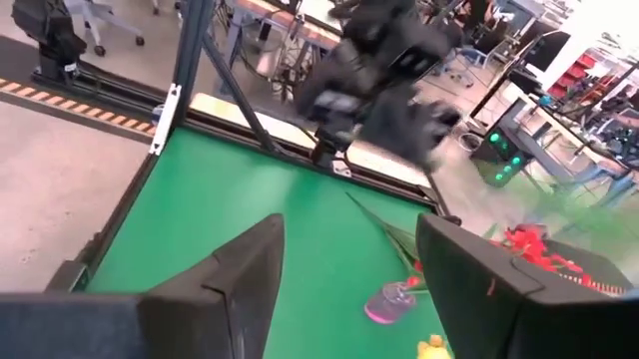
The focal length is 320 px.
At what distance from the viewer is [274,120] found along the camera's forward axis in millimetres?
960

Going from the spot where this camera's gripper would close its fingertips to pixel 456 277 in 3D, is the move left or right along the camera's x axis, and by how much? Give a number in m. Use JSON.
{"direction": "right", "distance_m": 0.024}

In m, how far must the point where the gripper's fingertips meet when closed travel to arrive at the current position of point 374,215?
0.733

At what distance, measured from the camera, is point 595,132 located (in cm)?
303.1

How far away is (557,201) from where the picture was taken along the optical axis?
3.348 metres

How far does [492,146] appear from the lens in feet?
11.799

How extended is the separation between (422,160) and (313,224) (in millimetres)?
452

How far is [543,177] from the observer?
11.066 feet

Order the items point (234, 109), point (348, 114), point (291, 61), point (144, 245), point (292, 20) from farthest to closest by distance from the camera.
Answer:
point (291, 61) > point (292, 20) > point (234, 109) > point (144, 245) > point (348, 114)

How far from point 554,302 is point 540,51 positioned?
439.9 cm

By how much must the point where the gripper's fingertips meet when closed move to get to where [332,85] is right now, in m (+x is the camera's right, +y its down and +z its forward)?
(0.002, -0.100, 0.179)

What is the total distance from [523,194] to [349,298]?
3589 mm

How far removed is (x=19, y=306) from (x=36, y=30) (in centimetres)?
79.1

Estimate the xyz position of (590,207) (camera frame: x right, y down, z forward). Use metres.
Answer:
(2.742, 0.313, 3.250)

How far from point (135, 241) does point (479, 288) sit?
56.1 centimetres

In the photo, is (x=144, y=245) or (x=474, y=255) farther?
(x=144, y=245)

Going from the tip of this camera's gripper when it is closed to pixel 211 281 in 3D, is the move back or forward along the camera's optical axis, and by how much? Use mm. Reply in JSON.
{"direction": "back", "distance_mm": 46}

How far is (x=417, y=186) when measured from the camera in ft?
3.294

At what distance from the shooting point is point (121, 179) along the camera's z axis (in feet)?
2.004

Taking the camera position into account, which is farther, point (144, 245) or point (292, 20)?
point (292, 20)

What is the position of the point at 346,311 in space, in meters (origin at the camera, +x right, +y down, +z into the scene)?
(0.051, 0.245, 0.589)

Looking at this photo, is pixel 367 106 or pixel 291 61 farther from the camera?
pixel 291 61

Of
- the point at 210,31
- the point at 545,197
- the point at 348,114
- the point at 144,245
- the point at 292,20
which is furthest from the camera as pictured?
the point at 545,197

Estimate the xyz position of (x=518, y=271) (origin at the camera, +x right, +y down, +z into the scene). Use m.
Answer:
(0.043, 0.020, 0.069)

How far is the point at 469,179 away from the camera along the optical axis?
334.7 cm

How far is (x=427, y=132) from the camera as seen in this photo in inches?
12.10

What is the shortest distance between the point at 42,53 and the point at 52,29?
2.70 inches
